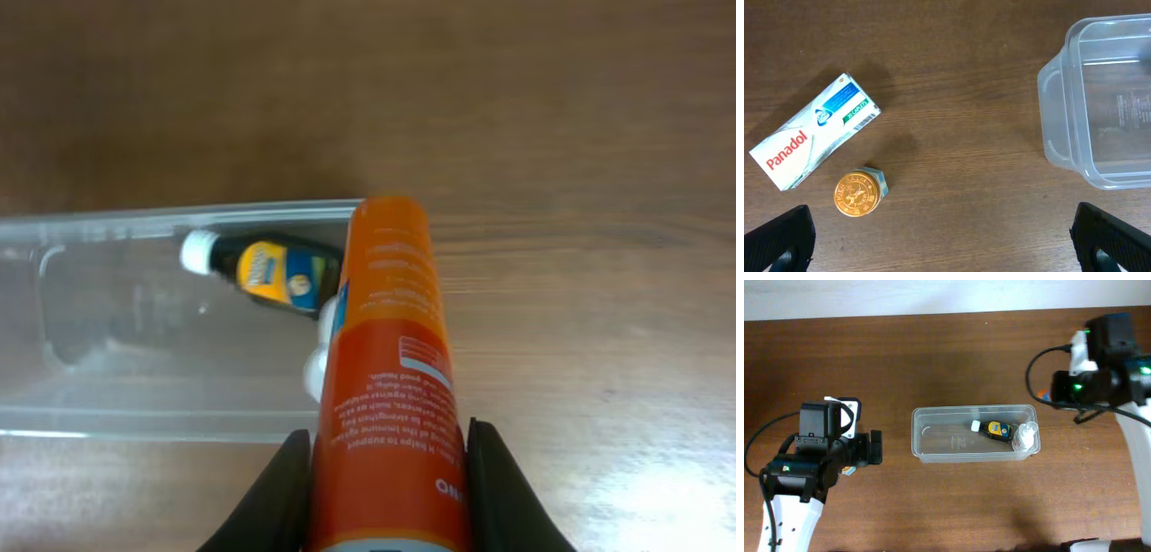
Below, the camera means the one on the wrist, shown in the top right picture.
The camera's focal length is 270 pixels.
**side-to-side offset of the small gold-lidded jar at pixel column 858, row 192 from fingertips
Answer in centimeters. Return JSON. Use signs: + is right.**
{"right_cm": -7.7}

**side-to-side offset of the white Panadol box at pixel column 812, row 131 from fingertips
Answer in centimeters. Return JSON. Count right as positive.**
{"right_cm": -12.6}

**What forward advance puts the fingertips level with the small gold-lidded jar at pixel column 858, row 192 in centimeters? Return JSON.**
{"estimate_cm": 11.3}

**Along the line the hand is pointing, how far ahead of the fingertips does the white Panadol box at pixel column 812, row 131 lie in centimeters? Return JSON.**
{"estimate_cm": 15.4}

